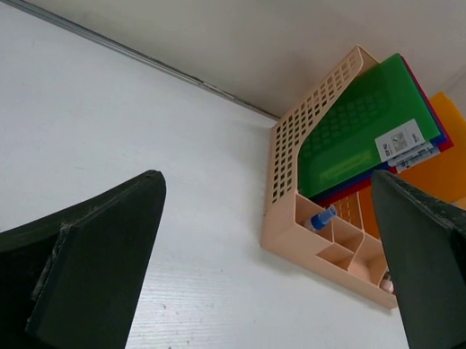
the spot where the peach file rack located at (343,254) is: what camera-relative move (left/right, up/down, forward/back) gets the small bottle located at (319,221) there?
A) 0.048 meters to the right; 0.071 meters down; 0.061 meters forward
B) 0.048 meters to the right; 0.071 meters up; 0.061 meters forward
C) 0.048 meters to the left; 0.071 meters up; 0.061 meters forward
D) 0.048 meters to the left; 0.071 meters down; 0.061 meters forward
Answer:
A) 0.048 meters to the right; 0.071 meters down; 0.061 meters forward
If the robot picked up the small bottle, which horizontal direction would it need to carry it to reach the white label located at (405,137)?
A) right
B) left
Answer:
A) right
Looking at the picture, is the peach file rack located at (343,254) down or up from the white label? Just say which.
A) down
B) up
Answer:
A) down
